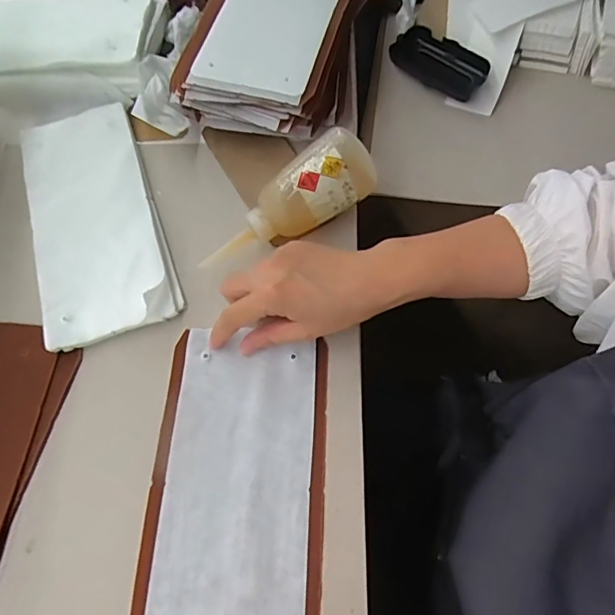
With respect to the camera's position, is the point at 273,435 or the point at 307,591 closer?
the point at 307,591

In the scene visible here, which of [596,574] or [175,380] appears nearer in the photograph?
[596,574]

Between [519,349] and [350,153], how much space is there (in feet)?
1.251

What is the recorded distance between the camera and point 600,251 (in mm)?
355

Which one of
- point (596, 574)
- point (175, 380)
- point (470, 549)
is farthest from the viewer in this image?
point (175, 380)

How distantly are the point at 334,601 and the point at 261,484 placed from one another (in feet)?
0.301

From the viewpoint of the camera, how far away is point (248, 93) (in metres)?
0.461

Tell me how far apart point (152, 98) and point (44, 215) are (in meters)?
0.154

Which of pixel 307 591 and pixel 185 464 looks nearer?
pixel 307 591

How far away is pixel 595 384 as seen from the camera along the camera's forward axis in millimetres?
269

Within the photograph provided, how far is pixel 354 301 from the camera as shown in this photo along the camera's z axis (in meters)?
0.368

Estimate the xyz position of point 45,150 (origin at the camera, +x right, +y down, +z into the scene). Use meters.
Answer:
(-0.260, -0.156, 0.496)

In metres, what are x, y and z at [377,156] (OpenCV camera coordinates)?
(0.095, -0.205, 0.677)

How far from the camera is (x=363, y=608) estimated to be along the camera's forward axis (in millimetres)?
338

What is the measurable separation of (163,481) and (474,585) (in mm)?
230

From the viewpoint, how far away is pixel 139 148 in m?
0.514

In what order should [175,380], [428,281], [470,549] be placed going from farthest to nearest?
[175,380] > [428,281] > [470,549]

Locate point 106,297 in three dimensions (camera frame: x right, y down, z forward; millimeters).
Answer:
(-176, -9, 437)

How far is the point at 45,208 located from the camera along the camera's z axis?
0.473 metres

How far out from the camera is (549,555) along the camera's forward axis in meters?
0.278

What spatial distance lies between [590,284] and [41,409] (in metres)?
0.439

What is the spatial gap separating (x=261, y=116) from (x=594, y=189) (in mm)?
290

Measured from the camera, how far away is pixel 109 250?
45.7 cm
